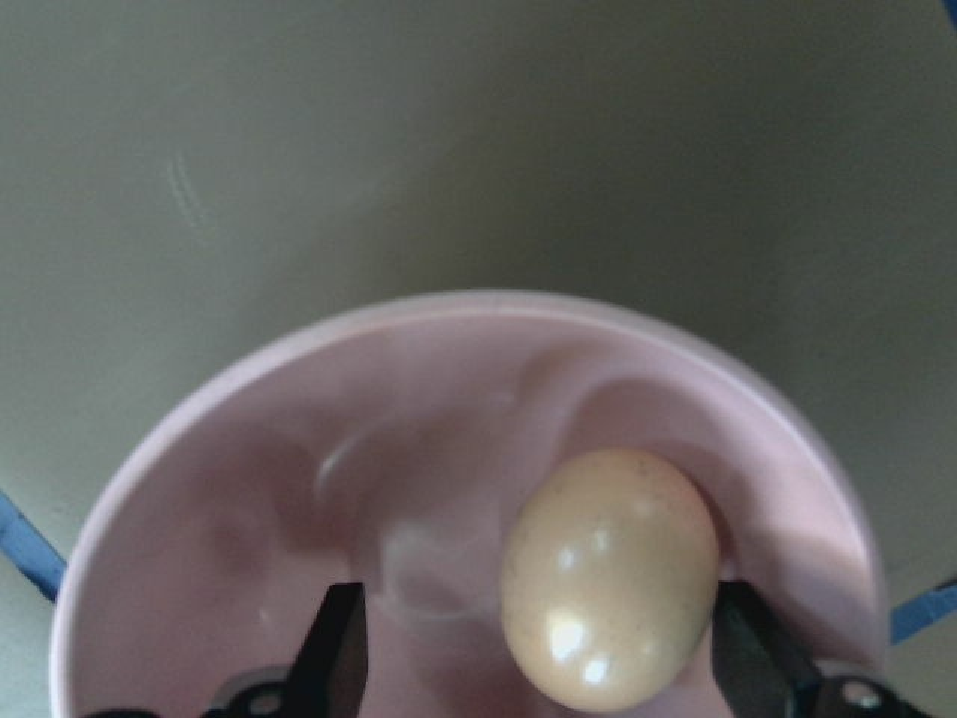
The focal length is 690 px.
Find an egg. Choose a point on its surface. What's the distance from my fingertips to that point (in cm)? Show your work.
Where the fingertips would meet: at (536, 609), depth ≈ 16.0 cm
Egg: at (609, 567), depth ≈ 12.0 cm
Forward = object depth - fingertip depth = 12.0 - 16.0 = -4.0 cm
Right of the fingertips ≈ 1.0 cm
Down from the fingertips ≈ -2.2 cm
Distance = sqrt(forward^2 + right^2 + down^2) = sqrt((-4.0)^2 + 1.0^2 + (-2.2)^2) = 4.7 cm
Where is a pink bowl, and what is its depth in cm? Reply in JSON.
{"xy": [374, 449], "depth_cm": 14.8}
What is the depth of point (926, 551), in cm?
17.3
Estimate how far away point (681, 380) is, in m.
0.115
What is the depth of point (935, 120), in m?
0.148
